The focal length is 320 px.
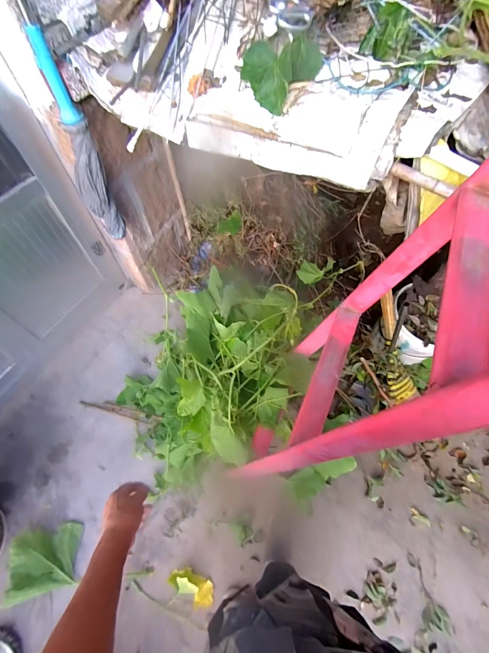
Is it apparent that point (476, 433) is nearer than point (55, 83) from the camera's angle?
No

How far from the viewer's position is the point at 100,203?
40.98 inches

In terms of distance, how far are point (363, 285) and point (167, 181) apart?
1.01 m

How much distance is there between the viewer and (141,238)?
1400mm

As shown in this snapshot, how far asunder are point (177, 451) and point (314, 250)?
1022mm

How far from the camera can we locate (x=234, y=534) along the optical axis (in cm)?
124.0

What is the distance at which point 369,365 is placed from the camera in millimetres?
1224

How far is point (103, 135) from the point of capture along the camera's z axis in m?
1.03

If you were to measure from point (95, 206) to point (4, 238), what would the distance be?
1.035ft

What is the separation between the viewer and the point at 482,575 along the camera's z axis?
1166 mm

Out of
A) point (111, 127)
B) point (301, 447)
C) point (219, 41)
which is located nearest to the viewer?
point (301, 447)

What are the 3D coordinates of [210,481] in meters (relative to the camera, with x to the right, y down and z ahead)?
(-0.139, 0.652, 1.326)

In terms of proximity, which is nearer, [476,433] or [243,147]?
[243,147]

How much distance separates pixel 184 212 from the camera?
1.52 meters

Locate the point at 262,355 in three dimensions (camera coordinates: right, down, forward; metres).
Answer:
(0.069, 0.105, 1.159)

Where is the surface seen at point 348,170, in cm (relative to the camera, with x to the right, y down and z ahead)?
(24.6, -36.6, 74.4)

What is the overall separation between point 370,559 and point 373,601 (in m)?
0.12

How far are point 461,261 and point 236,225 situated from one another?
1.20m

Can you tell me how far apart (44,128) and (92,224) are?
0.38m

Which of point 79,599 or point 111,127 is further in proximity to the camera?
point 111,127

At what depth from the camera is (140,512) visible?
0.55 meters

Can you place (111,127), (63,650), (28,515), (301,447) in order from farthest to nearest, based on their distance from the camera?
(28,515)
(111,127)
(301,447)
(63,650)

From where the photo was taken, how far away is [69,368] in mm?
1452
